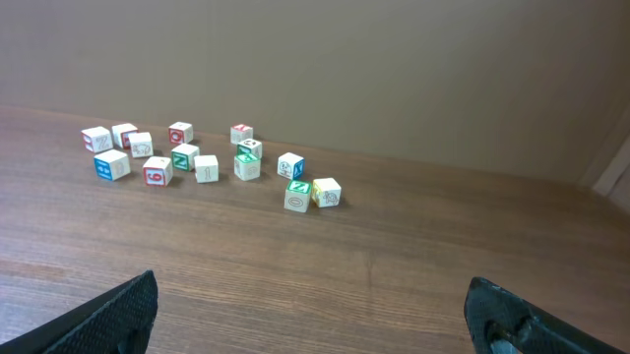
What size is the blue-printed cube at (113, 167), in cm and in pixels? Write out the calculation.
Physical span ≈ 4.2 cm
Opposite edges: (107, 150), (117, 178)
Span in pixels = √((117 - 107)² + (178 - 150)²) = 30 px
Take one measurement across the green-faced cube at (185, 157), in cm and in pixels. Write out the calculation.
Physical span ≈ 4.1 cm
Opposite edges: (185, 144), (185, 170)
Span in pixels = 170 - 144 = 26 px
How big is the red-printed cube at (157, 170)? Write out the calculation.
Physical span ≈ 4.0 cm
Opposite edges: (157, 156), (157, 185)
Span in pixels = 185 - 156 = 29 px
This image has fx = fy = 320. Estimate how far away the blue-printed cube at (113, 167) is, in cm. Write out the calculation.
Depth = focal length · physical span / span in pixels = 320 · 4.2 / 30 = 44.8 cm
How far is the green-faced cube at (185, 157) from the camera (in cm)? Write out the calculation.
Depth = focal length · physical span / span in pixels = 320 · 4.1 / 26 = 50.5 cm
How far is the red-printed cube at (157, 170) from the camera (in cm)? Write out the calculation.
Depth = focal length · physical span / span in pixels = 320 · 4.0 / 29 = 44.1 cm
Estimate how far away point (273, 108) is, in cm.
60.4
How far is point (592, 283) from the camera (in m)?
0.383
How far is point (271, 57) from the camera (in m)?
0.559
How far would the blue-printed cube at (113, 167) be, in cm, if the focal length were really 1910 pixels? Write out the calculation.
Depth = focal length · physical span / span in pixels = 1910 · 4.2 / 30 = 267.4 cm
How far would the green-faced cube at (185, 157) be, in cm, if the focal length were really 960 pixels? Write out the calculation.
Depth = focal length · physical span / span in pixels = 960 · 4.1 / 26 = 151.4 cm
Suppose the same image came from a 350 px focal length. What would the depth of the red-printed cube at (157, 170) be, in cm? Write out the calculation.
Depth = focal length · physical span / span in pixels = 350 · 4.0 / 29 = 48.3 cm
